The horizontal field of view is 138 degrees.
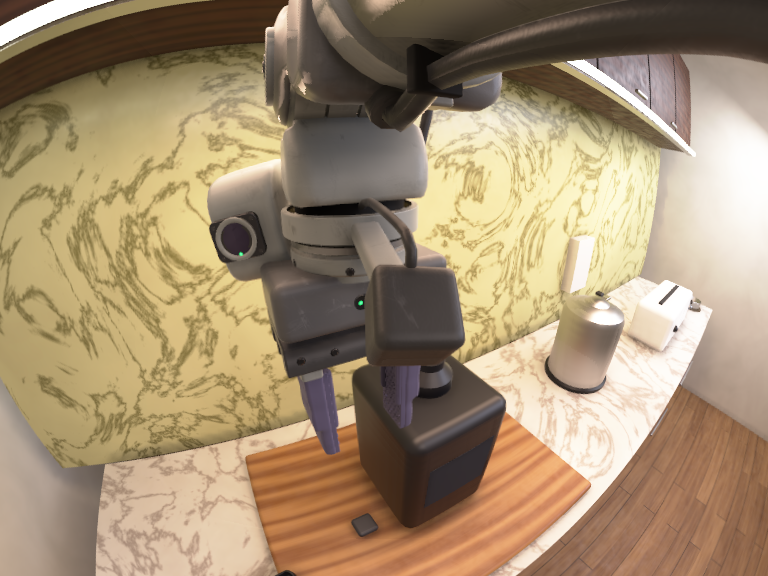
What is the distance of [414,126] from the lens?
13.4cm

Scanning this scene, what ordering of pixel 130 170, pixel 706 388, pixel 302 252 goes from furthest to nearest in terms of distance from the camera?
pixel 706 388, pixel 130 170, pixel 302 252

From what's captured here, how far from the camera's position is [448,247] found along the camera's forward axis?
39.31 inches

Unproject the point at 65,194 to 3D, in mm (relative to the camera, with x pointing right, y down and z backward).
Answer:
(-717, -211, -441)

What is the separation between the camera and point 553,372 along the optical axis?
1.06m

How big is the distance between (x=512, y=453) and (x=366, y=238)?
0.88 m

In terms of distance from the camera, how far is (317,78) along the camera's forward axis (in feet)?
0.21

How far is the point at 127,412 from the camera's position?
67.3 centimetres

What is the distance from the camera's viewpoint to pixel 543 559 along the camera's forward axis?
103.3cm

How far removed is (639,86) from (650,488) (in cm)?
220.0

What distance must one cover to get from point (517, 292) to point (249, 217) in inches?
50.49

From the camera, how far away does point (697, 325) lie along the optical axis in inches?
50.26

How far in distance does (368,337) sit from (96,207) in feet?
2.57

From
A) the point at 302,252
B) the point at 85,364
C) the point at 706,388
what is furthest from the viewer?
the point at 706,388

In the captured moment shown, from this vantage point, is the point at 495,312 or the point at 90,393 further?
the point at 495,312

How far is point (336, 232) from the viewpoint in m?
0.13

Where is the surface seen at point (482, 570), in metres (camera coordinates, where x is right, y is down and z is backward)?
(0.207, 0.593, -0.462)

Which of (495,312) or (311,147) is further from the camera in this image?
(495,312)

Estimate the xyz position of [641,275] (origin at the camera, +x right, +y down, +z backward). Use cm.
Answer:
(236.0, -11.5, -226.5)

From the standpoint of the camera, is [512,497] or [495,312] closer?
[512,497]

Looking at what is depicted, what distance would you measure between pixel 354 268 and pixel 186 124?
67.5cm

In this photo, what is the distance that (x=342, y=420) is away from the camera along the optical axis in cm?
93.6

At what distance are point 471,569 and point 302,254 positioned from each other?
2.367ft
